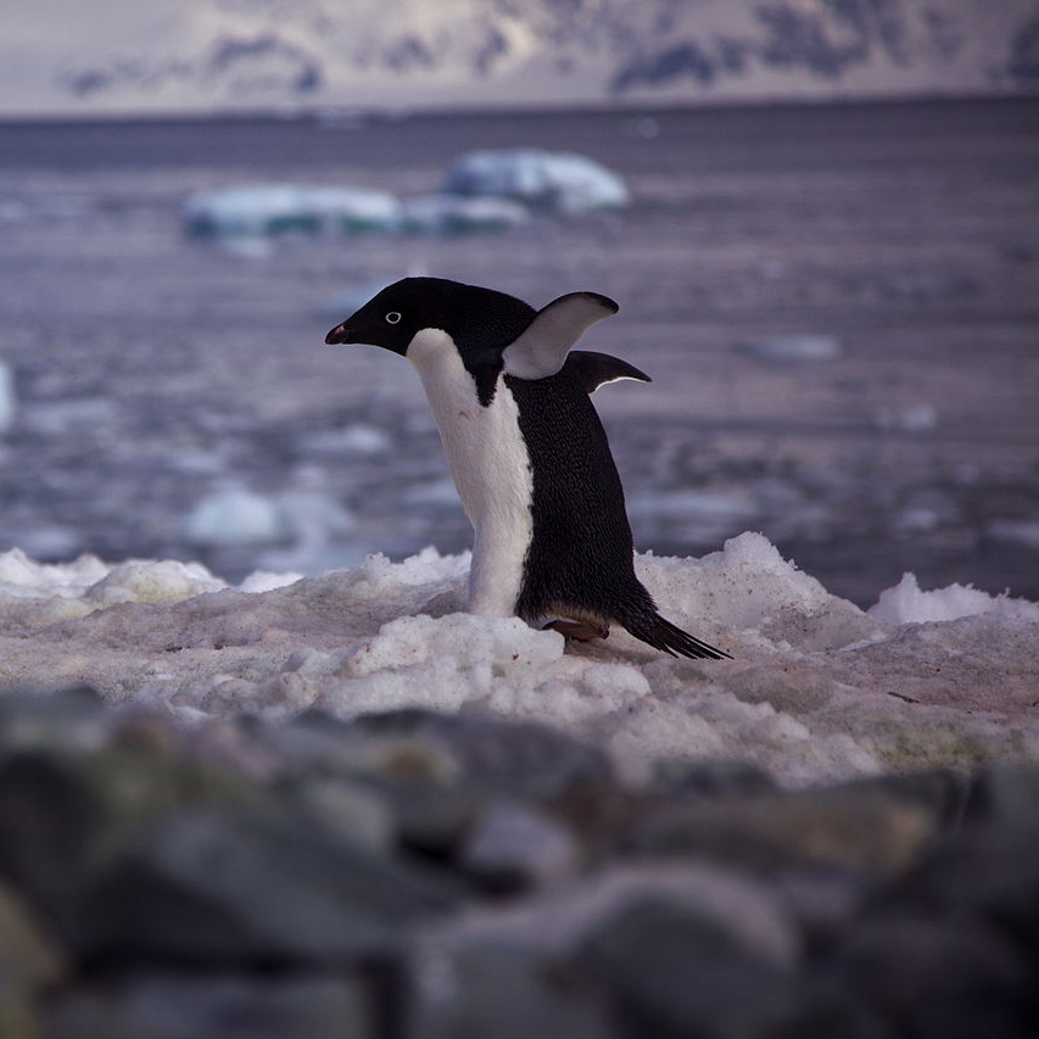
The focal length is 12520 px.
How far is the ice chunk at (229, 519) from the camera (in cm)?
2505.9
